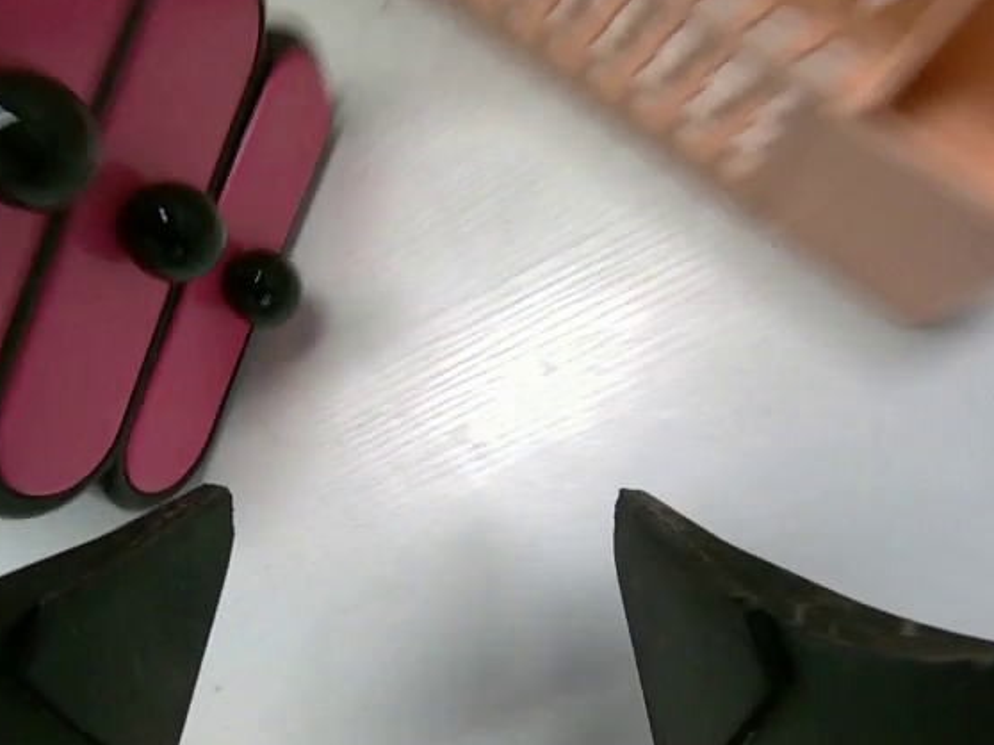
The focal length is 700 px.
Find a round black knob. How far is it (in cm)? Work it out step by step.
Position in the image: (24, 134)
Endpoints: (24, 72), (24, 207)
Apparent size = 207 - 72 = 135 px
Actual size ≈ 2.8 cm
Distance = focal length * actual size / apparent size = 700 * 2.8 / 135 = 14.5 cm
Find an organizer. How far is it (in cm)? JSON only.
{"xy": [859, 116], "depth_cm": 18.2}
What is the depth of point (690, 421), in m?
0.26
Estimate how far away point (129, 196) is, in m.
0.20
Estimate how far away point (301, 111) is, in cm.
26.8
